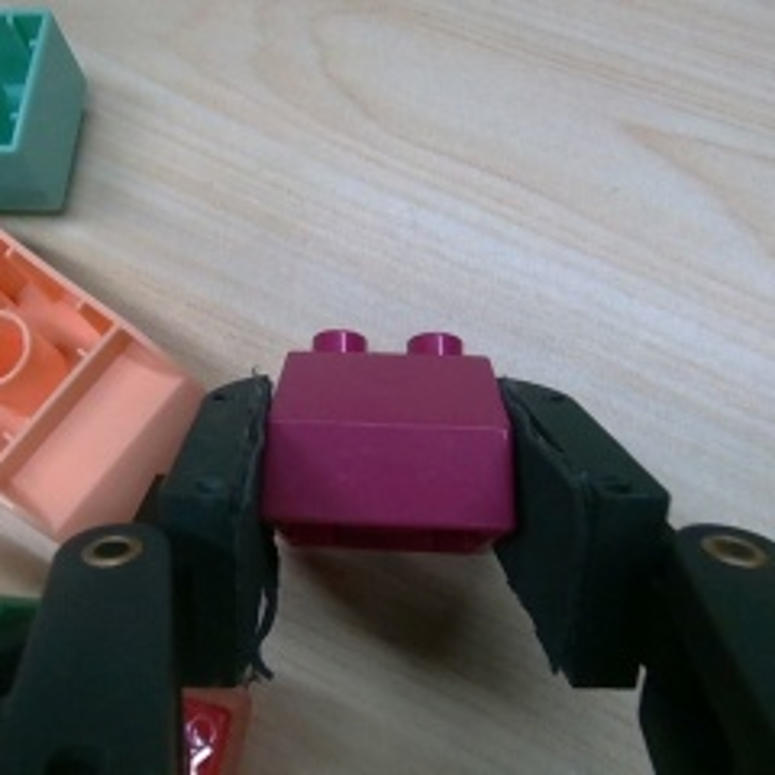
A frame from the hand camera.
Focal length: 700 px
Input: If I put my fingers on the left side of the peach brick seen at (8,389), from the camera's view, are they between the peach brick seen at (8,389) and the magenta two-stud brick seen at (389,463)?
Output: no
Input: With x increasing to the right across the image, is the x-coordinate of the magenta two-stud brick seen at (389,463) less than that of the peach brick seen at (8,389)?
Output: no
